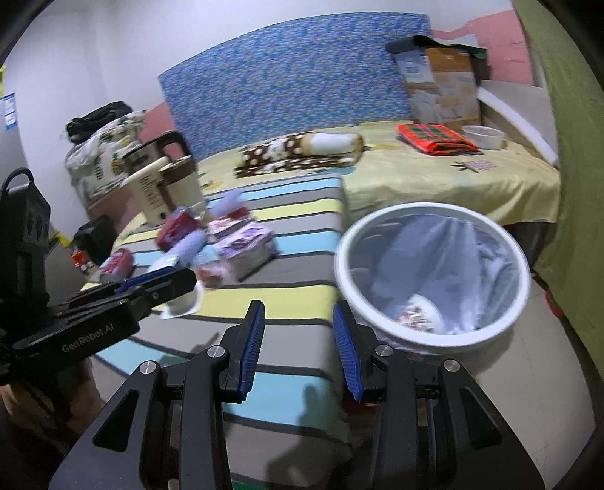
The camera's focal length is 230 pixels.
Operator: How far away does the white bin seen at (434, 279) sit from the point where this was shot (cm)?
Robot: 32.9 centimetres
Operator: What's the camera depth reading for the point at (373, 137) (cm)?
Robot: 101.9 centimetres
Operator: Estimate the camera's range to the point at (462, 346). Report lengths in cm.
Robot: 13.9 centimetres
Operator: What is the distance between the camera and the point at (302, 130) (cm)?
Robot: 139.8 centimetres
Operator: What's the depth of the point at (443, 237) in this frame (cm)?
Robot: 30.6 centimetres
Operator: Tell me how far it is between the point at (443, 237) and the white bin seen at (434, 279). Report lengths in cm.
Robot: 7.2 centimetres
Operator: Can you tell how far the point at (421, 346) is from the camera (cm)?
Robot: 15.6 centimetres
